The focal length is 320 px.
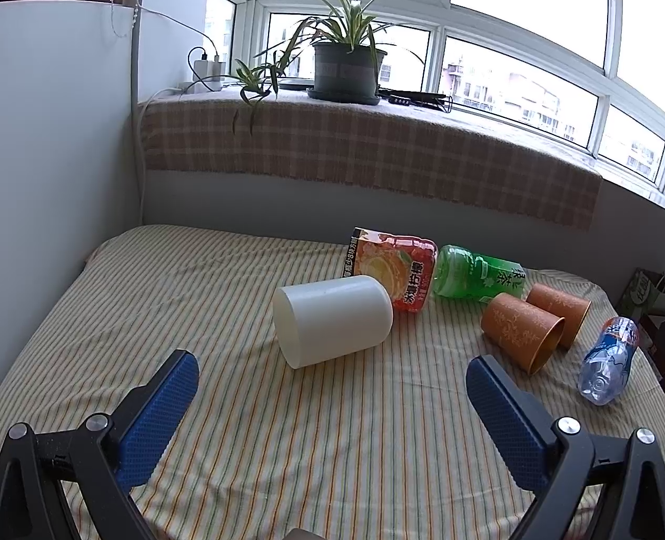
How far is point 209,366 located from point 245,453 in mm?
94

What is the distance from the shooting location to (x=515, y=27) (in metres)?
0.879

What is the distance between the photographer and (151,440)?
7.0cm

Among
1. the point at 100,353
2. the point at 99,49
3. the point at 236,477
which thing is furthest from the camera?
the point at 99,49

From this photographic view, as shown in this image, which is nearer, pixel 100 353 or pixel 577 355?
pixel 100 353

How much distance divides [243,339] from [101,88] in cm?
46.3

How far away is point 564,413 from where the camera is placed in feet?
0.837

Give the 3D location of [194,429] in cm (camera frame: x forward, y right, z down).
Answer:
(22.1, -11.1, 12.9)

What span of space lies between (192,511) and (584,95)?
181.6cm

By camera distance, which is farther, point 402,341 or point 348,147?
point 348,147

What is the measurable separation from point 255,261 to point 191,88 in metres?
0.470

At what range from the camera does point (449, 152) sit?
49.9cm

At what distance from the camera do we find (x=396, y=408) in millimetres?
264

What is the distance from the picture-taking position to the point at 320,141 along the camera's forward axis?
50.4 cm

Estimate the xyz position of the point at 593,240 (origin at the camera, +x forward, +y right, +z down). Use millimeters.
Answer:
(562, 595, -63)

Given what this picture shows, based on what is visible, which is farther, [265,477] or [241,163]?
[241,163]

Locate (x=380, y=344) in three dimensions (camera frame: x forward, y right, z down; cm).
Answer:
(32.9, 5.0, 7.7)

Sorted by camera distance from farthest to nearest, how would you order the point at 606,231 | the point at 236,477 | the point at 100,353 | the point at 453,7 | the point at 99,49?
the point at 453,7
the point at 606,231
the point at 99,49
the point at 100,353
the point at 236,477

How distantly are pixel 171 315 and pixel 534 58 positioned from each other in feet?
4.946

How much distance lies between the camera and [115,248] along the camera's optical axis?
0.416m

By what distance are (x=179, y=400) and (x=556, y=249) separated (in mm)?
728

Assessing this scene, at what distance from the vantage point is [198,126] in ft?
1.604

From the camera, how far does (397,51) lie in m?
1.039
